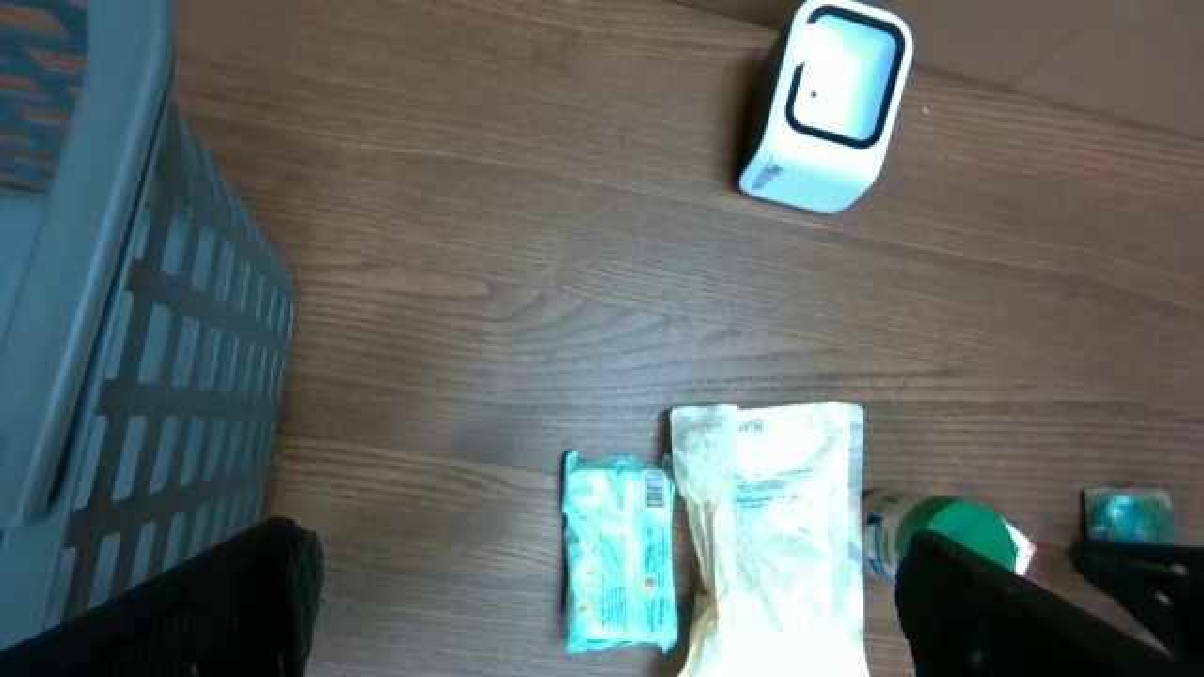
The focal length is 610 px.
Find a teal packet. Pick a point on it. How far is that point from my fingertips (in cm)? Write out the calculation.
Where the fingertips would meet: at (598, 556), depth ≈ 9.5 cm
Teal packet: at (621, 491), depth ≈ 40.2 cm
Forward = object depth − fingertip depth = 40.2 − 9.5 = 30.7 cm
Right of the fingertips ≈ 1.2 cm
Down from the fingertips ≈ 6.6 cm
Straight-line distance = √(forward² + right² + down²) = √(30.7² + 1.2² + 6.6²) = 31.4 cm
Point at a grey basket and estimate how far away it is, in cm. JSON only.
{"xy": [147, 288], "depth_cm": 18.6}
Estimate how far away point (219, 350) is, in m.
0.252
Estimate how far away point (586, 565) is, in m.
0.389
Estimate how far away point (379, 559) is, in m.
0.391
